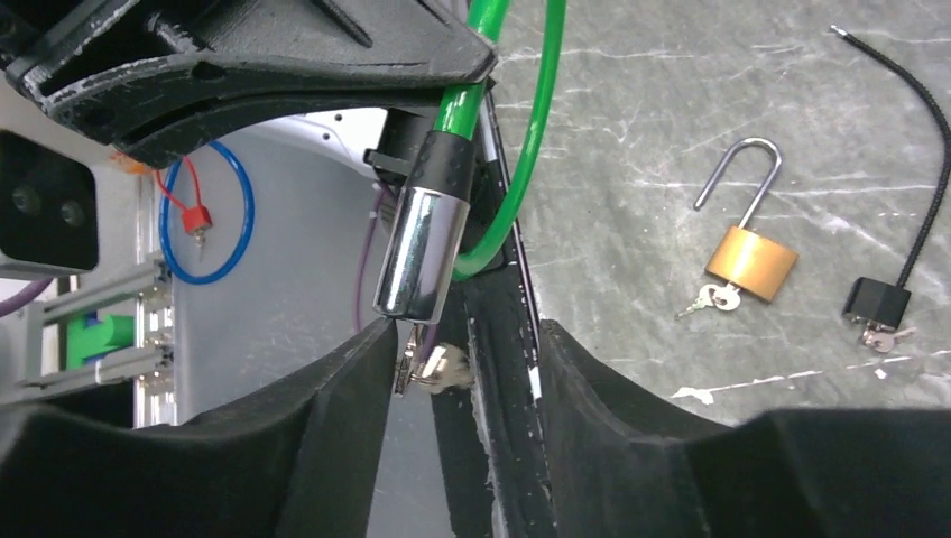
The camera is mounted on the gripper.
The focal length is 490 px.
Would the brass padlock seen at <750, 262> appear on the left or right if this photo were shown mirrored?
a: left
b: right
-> a
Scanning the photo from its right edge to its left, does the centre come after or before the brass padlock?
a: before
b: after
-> b
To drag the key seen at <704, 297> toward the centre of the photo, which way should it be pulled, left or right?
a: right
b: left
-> b
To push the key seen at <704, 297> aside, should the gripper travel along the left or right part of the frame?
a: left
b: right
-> b
